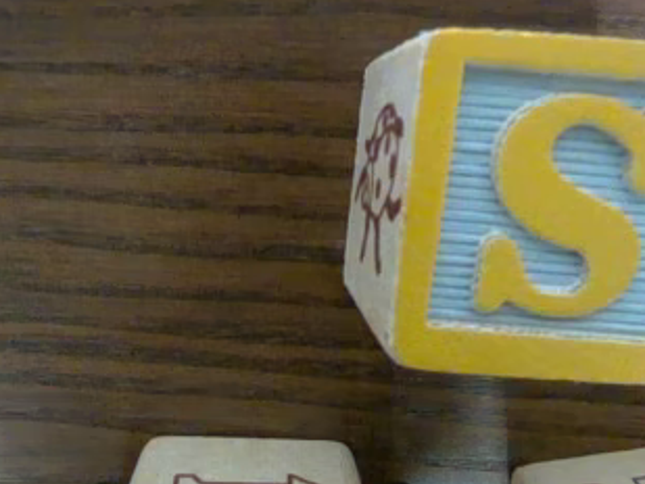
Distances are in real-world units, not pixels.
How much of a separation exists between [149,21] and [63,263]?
0.03 meters

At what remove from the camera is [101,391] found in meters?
0.09

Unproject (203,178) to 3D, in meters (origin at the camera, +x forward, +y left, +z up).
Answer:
(0.088, 0.016, 0.008)

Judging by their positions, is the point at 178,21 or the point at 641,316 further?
the point at 178,21

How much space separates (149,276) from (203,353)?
0.043 ft

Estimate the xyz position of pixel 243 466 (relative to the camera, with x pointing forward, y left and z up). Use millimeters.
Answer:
(86, 10, -29)

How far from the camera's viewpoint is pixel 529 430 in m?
0.10

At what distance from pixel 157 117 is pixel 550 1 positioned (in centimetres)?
5.0

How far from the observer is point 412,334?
6.2cm

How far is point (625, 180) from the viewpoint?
0.06 metres

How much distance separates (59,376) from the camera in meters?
0.09

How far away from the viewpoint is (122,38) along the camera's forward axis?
3.30 inches

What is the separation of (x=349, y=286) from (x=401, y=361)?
0.03 metres

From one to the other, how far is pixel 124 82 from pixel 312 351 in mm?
43

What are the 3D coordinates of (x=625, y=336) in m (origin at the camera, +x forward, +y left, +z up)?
(0.064, -0.027, -0.009)

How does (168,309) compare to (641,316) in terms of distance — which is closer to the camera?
(641,316)

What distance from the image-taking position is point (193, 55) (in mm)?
85

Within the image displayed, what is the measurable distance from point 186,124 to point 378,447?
52 millimetres

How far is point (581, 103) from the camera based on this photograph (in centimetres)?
6.0

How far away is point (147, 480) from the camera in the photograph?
8.0 centimetres
